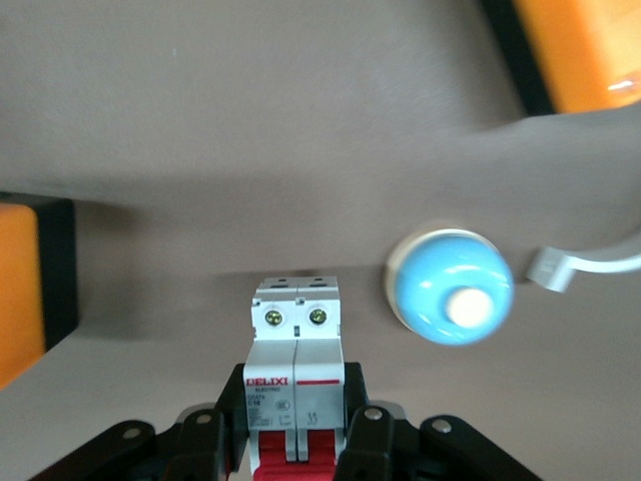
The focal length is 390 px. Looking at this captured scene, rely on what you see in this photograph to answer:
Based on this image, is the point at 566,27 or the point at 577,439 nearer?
the point at 566,27

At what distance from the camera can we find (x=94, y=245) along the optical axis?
0.206m

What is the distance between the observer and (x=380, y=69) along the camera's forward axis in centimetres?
19.0

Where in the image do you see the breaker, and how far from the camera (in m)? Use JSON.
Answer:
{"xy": [296, 377], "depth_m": 0.135}

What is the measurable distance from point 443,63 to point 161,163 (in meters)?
0.149

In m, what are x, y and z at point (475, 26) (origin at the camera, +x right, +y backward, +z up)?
(0.073, -0.185, 0.104)

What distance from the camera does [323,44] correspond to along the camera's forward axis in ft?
0.612

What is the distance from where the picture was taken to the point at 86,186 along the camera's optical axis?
19.8cm

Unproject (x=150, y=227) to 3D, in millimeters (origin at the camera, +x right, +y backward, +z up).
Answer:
(-91, -205, 7)

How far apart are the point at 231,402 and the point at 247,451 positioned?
12.4 cm

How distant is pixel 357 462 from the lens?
3.48 inches

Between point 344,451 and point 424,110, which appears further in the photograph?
point 424,110

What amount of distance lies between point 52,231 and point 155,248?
4.7 cm

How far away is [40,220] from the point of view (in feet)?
0.577

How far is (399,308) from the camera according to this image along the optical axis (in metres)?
0.196

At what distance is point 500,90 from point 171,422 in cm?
26.2

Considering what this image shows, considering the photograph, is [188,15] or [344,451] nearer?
[344,451]

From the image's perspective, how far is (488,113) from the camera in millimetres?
196
